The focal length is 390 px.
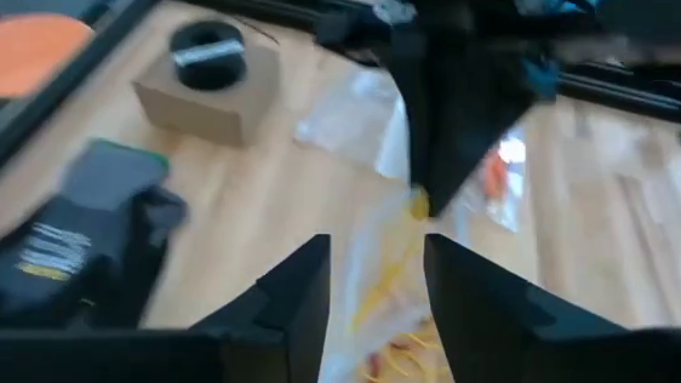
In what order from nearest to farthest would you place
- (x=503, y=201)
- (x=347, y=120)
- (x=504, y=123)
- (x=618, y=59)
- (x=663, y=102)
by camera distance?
(x=618, y=59), (x=504, y=123), (x=503, y=201), (x=347, y=120), (x=663, y=102)

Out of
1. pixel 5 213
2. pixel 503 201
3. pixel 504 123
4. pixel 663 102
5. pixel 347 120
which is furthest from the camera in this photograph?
pixel 663 102

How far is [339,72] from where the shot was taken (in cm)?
48.7

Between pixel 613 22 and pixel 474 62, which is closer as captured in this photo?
pixel 613 22

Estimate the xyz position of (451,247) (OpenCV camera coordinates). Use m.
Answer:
(0.027, 0.013, 0.094)

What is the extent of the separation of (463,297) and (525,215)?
356mm

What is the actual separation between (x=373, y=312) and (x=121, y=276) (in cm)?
19.8

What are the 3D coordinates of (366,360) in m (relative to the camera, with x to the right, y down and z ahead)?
(0.020, 0.129, 0.299)

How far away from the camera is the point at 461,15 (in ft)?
0.53

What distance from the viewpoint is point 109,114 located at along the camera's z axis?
0.40 metres

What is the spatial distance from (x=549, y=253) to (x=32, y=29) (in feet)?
2.28

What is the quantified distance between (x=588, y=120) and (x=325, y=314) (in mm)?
528

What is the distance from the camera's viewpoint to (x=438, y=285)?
9.4cm

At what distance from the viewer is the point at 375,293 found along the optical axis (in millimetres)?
330

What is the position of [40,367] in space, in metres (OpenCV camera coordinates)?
(-0.026, 0.015, 0.034)

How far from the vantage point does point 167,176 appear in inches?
14.45

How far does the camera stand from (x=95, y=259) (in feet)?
1.00

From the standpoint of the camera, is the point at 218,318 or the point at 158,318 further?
the point at 158,318

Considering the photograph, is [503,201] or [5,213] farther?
[503,201]

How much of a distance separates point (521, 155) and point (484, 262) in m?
0.40

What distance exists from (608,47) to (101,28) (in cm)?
51.0

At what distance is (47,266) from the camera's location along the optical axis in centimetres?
29.5

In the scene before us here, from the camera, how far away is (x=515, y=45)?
0.16 metres
